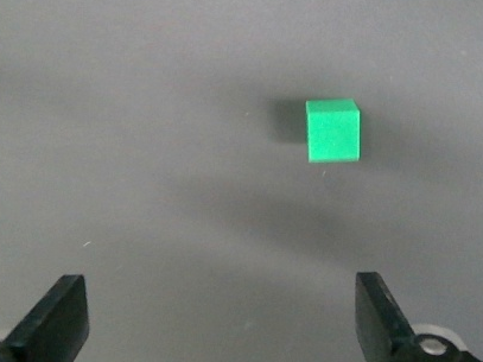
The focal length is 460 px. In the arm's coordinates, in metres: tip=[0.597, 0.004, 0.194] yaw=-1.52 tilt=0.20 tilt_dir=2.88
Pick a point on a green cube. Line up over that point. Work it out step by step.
Green cube: at (334, 124)
Spot straight below the gripper: (253, 140)
Error right in the image ≈ 0.056 m
Error up in the image ≈ 0.022 m
Image right, in the arm's axes = (cos(yaw), sin(yaw)) = (cos(-1.52), sin(-1.52)) = (0.051, -0.999)
Image up, in the arm's axes = (-sin(yaw), cos(yaw)) = (0.999, 0.051)
Move = error right × image right + error up × image up = 0.056 × (0.051, -0.999) + 0.022 × (0.999, 0.051) = (0.025, -0.055) m
New position = tip + move = (0.597, 0.004) + (0.025, -0.055) = (0.622, -0.051) m
Length of the move = √(0.025² + (-0.055)²) = 0.060 m
Already lined up (within 0.02 m)? 0.060 ≥ 0.02, so no
